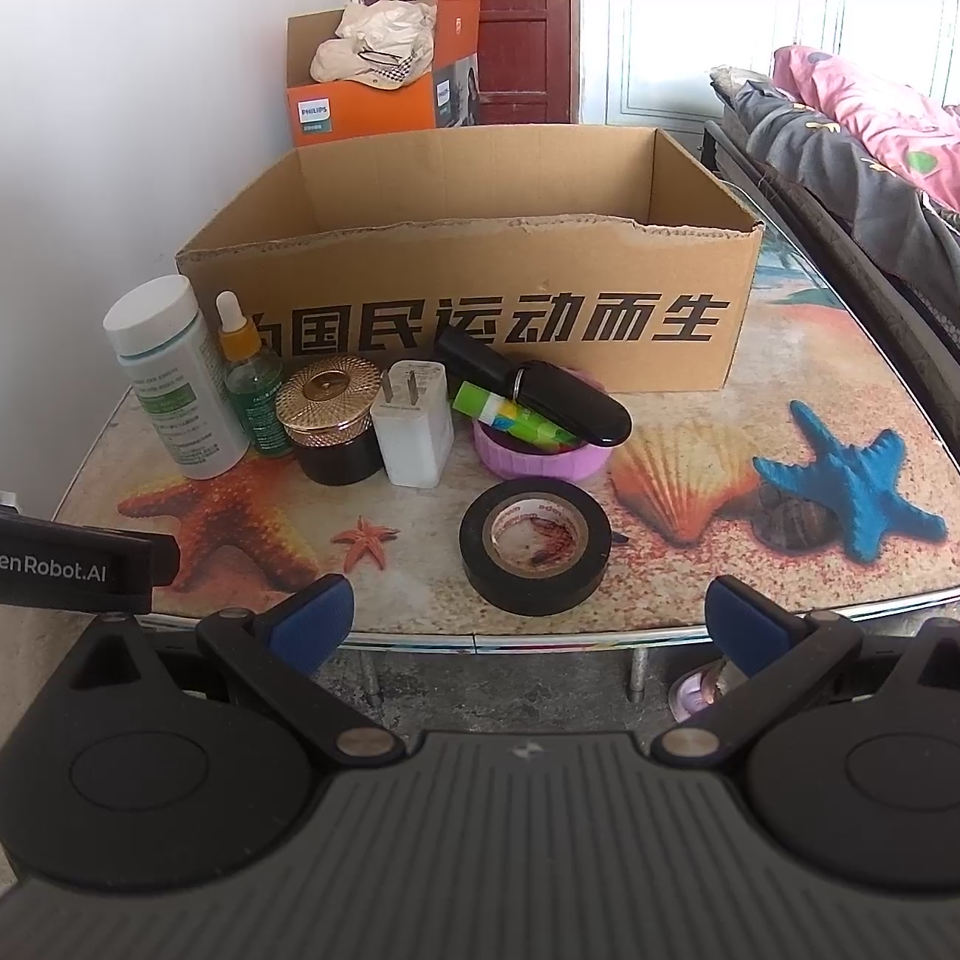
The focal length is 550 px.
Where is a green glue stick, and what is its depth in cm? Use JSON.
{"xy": [512, 416], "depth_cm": 26.7}
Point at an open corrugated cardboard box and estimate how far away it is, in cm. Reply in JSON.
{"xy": [461, 295], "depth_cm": 26.9}
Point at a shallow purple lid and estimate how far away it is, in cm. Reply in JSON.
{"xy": [538, 461], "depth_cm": 25.9}
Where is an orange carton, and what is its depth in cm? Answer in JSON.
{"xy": [371, 97], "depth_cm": 113.0}
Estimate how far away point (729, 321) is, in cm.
28.7
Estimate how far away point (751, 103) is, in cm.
82.2
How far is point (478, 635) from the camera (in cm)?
22.2
